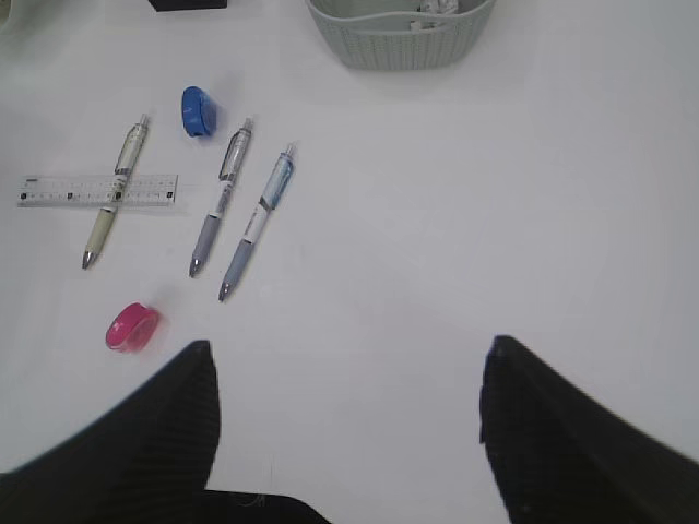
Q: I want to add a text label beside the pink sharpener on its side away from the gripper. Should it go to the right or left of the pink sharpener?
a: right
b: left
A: b: left
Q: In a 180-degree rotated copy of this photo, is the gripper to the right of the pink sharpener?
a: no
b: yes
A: a: no
